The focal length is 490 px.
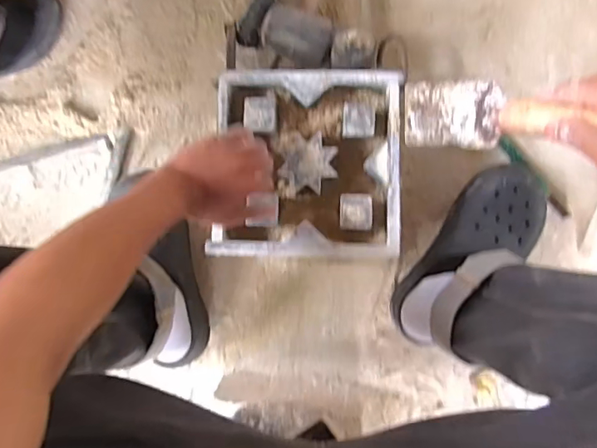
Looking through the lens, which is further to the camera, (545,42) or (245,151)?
(545,42)

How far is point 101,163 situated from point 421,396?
584 mm

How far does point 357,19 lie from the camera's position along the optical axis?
0.683m

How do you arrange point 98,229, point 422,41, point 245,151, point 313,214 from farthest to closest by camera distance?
point 422,41 > point 313,214 > point 245,151 > point 98,229

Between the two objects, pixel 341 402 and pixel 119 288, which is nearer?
pixel 119 288

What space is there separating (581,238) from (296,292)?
16.08 inches

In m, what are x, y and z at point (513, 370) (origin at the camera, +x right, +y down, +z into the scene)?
(0.211, 0.140, 0.500)

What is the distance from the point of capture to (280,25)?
2.167ft

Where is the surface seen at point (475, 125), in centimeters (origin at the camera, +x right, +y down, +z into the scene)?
(18.4, -10.3, 50.0)

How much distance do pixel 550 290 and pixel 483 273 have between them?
71mm

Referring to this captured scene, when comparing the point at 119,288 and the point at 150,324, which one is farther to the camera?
the point at 150,324

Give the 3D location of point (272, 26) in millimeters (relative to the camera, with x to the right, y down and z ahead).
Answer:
(-37, -279, 661)

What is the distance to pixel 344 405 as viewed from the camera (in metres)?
0.649

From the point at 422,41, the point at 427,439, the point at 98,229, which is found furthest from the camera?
the point at 422,41

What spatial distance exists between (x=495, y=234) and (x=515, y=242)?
0.096 feet

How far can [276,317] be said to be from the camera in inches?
29.12

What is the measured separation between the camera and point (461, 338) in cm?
55.5

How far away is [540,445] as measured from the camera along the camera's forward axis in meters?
0.355

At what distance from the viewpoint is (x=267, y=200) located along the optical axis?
1.965 ft

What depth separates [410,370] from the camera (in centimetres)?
72.9

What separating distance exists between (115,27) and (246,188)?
41.7cm

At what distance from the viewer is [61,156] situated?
0.759 metres

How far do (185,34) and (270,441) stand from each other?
0.585 metres
